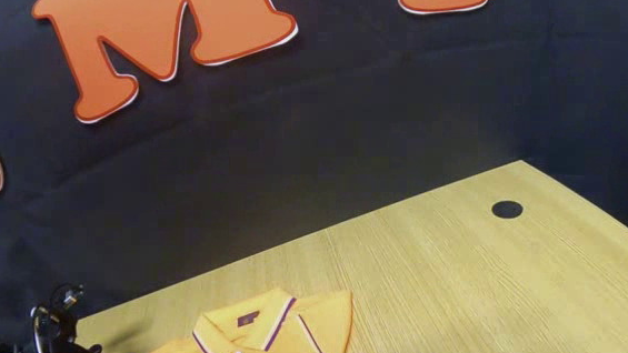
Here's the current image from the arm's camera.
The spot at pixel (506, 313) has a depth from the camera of 32.3 cm.
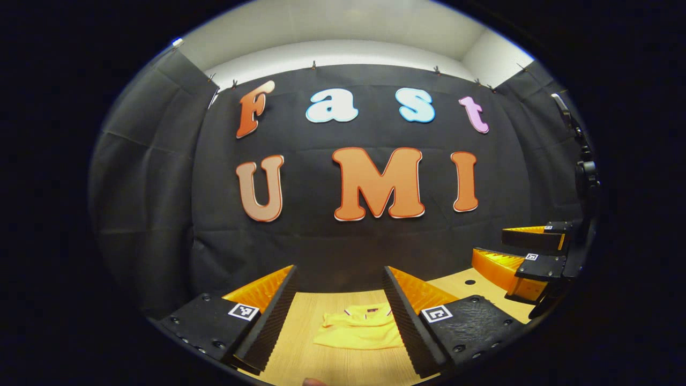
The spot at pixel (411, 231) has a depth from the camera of 45.9 cm.
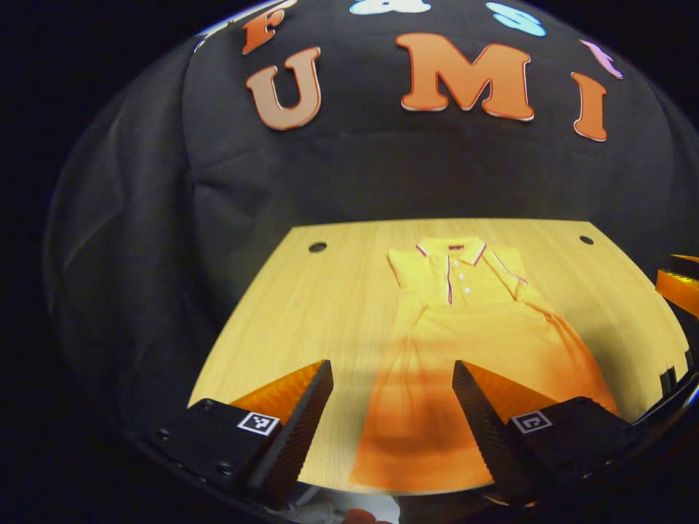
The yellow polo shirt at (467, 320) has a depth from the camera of 29.7 cm.
